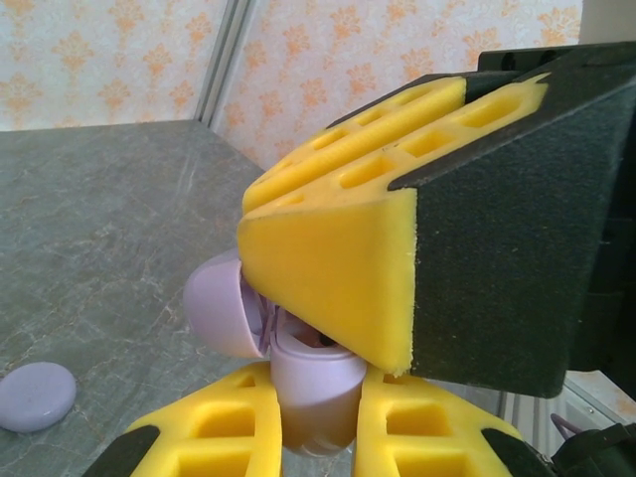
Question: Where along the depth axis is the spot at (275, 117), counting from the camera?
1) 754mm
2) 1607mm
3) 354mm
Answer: 1)

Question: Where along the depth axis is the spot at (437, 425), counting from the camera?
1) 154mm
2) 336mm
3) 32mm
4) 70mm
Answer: 4)

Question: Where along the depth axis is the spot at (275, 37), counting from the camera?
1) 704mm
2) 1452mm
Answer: 1)

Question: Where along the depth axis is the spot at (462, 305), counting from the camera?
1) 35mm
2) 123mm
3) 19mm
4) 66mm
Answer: 4)

